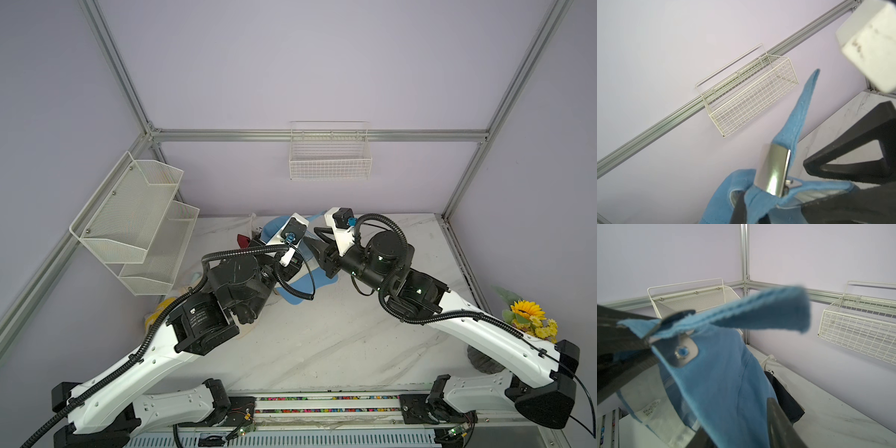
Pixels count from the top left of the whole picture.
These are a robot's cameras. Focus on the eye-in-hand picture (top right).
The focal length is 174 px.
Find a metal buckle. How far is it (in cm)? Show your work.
Location: (773, 171)
Endpoints: (760, 167), (787, 172)
Span in the image = sqrt((787 - 760)^2 + (172 - 167)^2) = 27 px
Physical span ≈ 1.2 cm
Depth = focal length * physical span / span in the image = 174 * 1.2 / 27 = 7.7 cm
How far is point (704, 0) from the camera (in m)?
0.504
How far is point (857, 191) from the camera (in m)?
0.098
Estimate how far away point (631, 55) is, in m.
0.479
